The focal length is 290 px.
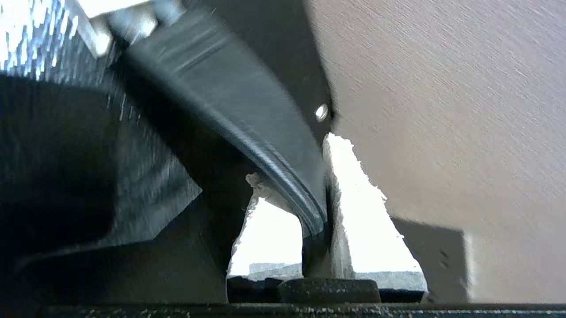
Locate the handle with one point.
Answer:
(247, 114)

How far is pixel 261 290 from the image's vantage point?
0.229ft
